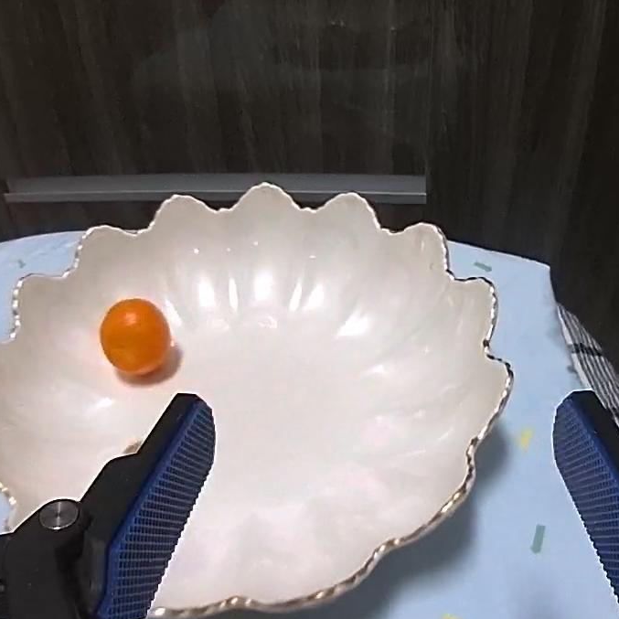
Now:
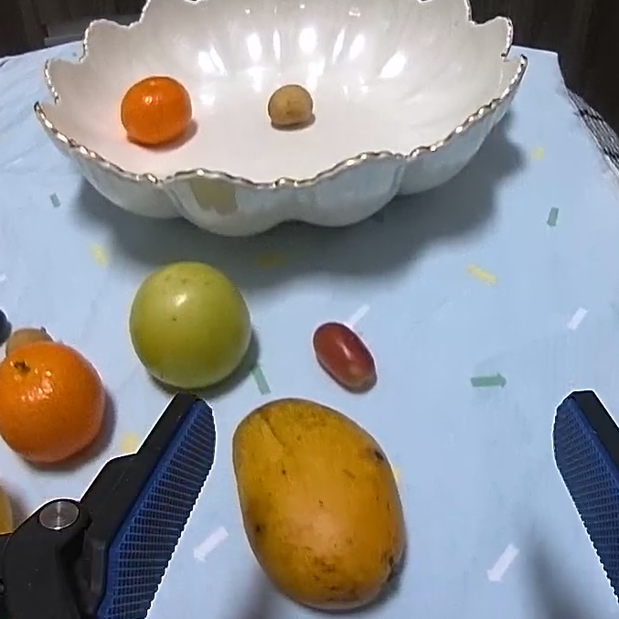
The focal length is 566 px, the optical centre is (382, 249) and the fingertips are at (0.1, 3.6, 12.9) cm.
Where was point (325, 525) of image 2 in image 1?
out of view
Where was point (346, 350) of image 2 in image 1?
out of view
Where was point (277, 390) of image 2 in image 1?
out of view
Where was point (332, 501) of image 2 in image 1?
out of view
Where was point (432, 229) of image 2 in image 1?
[403, 567]
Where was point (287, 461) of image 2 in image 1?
out of view
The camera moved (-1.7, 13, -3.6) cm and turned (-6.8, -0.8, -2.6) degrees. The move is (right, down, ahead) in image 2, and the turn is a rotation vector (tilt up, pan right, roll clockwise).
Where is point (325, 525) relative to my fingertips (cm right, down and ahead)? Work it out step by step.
Match in image 1: out of view, so can't triangulate
Estimated depth ~ 14.2 cm
Right of the camera ~ -1.6 cm
Down from the camera ~ 7.6 cm
Offset = (right, down, depth) - fingertips = (-1.6, 7.6, 14.2) - (0.1, 3.6, 12.9) = (-1.7, 4.0, 1.3) cm
If I closed now, would that point be between the fingertips? no
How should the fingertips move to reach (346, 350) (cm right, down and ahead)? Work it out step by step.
Match in image 1: out of view, so can't triangulate
Estimated depth ~ 21.4 cm
Right of the camera = (x - centre x) * depth / focal length = (346 - 382) * 21.4 / 566 = -1.4 cm
Down from the camera = (y - centre y) * depth / focal length = (350 - 249) * 21.4 / 566 = 3.8 cm
Offset = (right, down, depth) - fingertips = (-1.4, 3.8, 21.4) - (0.1, 3.6, 12.9) = (-1.5, 0.2, 8.5) cm
If I closed now, would that point be between the fingertips? no
